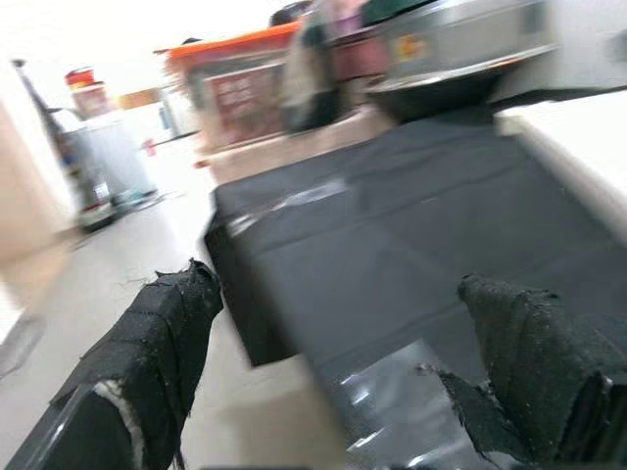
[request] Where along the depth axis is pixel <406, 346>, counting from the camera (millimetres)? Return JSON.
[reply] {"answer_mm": 281}
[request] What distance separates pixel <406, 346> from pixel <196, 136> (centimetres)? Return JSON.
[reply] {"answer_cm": 98.8}
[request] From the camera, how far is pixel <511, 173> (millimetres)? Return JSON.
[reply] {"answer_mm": 513}
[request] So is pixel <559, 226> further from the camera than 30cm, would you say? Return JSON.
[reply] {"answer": true}
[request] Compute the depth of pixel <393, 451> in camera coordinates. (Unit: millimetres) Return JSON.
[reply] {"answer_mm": 213}
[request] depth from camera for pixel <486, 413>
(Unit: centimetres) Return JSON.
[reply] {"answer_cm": 8.5}
